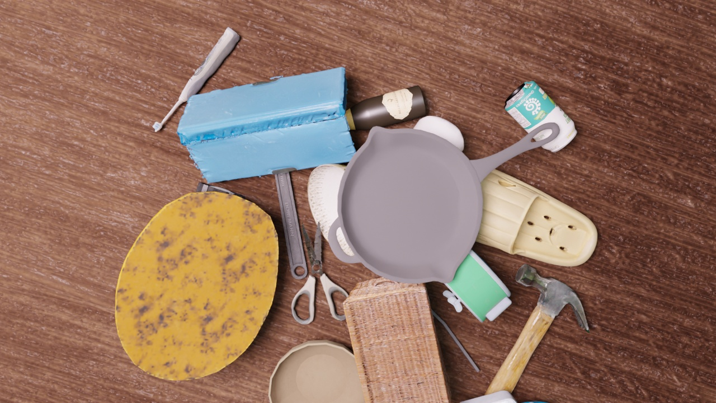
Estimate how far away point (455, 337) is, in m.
0.79
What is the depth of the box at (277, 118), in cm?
72.6
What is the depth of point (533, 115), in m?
0.71
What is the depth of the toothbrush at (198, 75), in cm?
74.6
